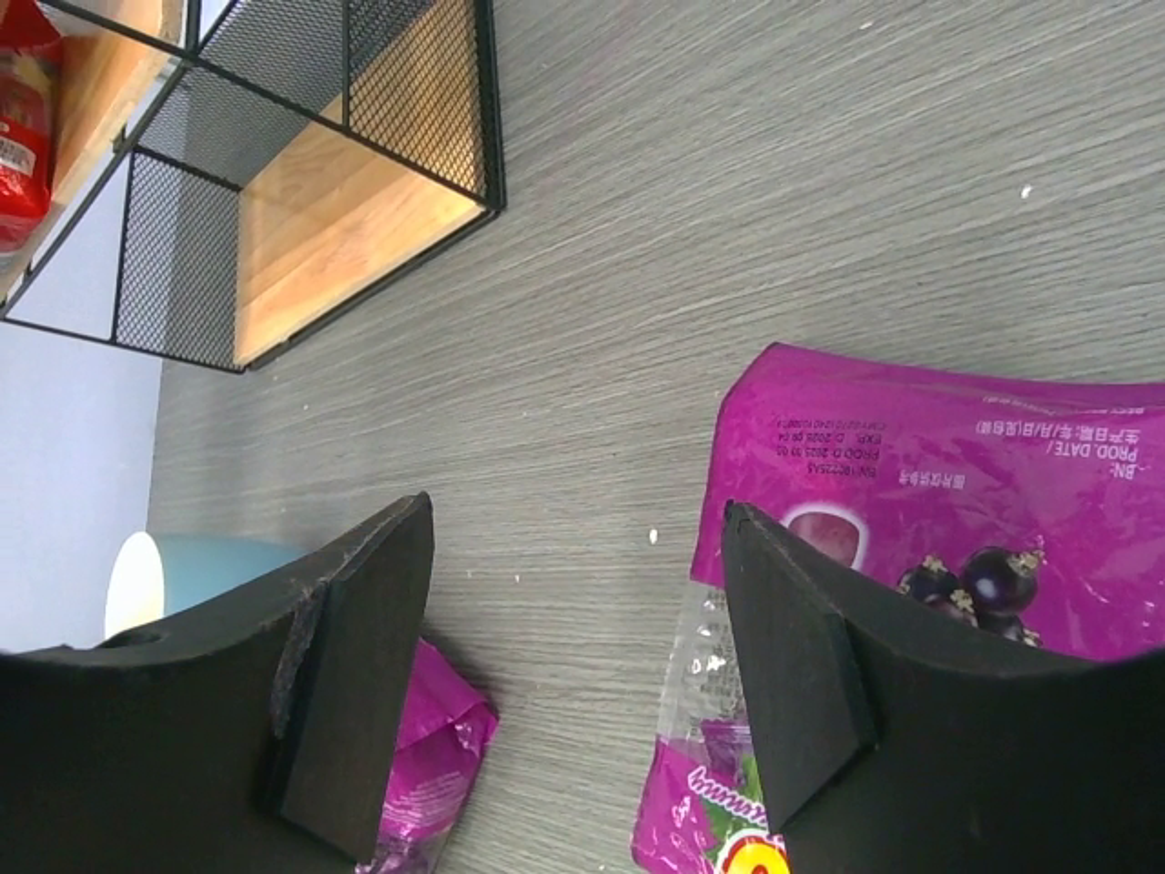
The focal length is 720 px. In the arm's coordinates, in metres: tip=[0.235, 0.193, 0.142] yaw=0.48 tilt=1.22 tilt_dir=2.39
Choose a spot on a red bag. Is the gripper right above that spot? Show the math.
Red bag: at (30, 40)
Spot straight below the gripper: (832, 548)
Error right in the image: about -0.299 m
Error up in the image: about 0.247 m
Image right, in the arm's axes = (cos(yaw), sin(yaw)) = (cos(0.48), sin(0.48)) = (0.887, 0.462)
Image up, in the arm's axes = (-sin(yaw), cos(yaw)) = (-0.462, 0.887)
Move = error right * image right + error up * image up = -0.299 * (0.887, 0.462) + 0.247 * (-0.462, 0.887) = (-0.379, 0.081) m
Goal = tip + move = (0.235, 0.193) + (-0.379, 0.081) = (-0.144, 0.274) m
Distance to move = sqrt((-0.379)^2 + 0.081^2) = 0.388 m
Lined up (within 0.02 m)? 0.388 >= 0.02, so no
